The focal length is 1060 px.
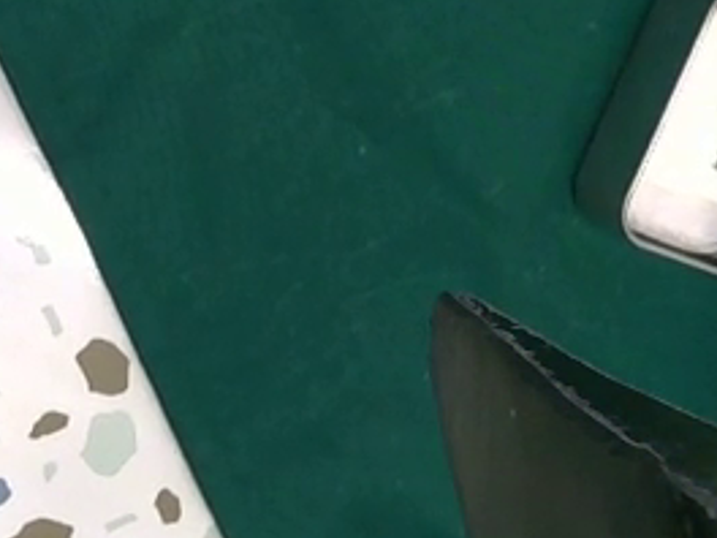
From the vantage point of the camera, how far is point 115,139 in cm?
30.9

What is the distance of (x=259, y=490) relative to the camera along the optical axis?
14.60 inches

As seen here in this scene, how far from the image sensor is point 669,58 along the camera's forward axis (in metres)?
0.345

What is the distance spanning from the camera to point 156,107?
30.9 centimetres

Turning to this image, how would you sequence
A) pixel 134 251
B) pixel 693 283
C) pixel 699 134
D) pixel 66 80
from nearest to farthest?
pixel 66 80, pixel 134 251, pixel 699 134, pixel 693 283

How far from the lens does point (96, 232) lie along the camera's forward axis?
1.043ft

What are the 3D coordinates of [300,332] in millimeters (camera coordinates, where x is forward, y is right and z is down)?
(353, -20, 20)

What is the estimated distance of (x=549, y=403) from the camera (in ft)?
0.358

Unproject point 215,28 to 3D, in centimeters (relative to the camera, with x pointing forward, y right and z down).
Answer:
(30.7, -4.2, -7.1)

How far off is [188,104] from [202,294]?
0.062 m

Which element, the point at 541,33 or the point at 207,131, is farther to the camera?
the point at 541,33

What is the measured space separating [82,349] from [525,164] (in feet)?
0.511

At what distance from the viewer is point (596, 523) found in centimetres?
9.9

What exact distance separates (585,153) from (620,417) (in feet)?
0.880

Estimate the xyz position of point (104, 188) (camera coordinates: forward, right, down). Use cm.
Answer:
(31.4, -7.7, -2.4)

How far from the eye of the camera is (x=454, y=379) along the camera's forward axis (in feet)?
0.464

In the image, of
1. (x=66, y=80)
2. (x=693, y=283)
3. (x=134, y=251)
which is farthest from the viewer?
(x=693, y=283)

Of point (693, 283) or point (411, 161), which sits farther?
point (693, 283)

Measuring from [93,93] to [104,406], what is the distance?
0.104 metres

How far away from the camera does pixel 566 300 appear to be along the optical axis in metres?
0.383

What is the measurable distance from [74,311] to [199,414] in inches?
2.19

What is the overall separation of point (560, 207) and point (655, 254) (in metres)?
0.042

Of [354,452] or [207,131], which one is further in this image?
[354,452]
